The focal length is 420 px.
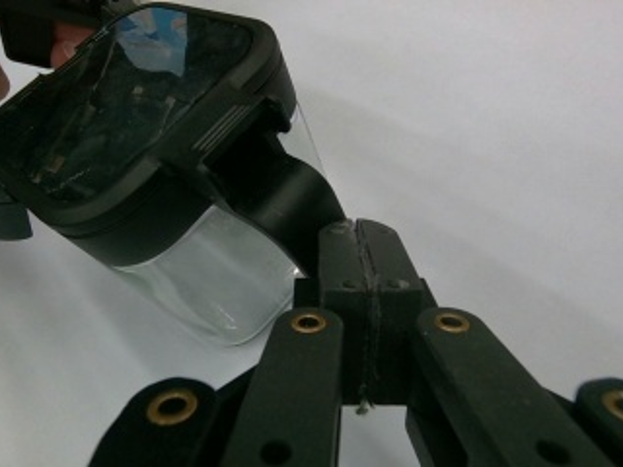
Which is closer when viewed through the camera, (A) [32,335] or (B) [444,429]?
(B) [444,429]

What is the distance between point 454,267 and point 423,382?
88mm

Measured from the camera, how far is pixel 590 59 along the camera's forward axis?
7.47 inches

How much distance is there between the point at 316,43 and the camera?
255 millimetres

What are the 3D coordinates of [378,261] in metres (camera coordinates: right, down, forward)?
(0.013, 0.006, 0.083)

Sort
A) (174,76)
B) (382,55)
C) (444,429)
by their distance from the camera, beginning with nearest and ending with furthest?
(444,429) < (174,76) < (382,55)

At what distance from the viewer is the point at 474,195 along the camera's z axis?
167 mm

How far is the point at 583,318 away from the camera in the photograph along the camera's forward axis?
131mm

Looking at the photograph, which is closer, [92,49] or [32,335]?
[92,49]

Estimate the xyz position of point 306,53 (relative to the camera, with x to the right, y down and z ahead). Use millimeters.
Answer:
(-3, -107, 252)

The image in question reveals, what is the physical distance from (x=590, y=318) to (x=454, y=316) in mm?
87

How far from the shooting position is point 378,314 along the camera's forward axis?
75 mm

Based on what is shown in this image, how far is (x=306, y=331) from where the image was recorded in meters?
0.069

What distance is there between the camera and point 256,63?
0.105m

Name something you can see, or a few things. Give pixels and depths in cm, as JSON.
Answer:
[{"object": "lid", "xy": [133, 107], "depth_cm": 10.8}]

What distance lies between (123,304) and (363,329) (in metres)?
0.143

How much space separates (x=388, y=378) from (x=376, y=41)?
0.699 ft

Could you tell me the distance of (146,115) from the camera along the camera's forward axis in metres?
0.105
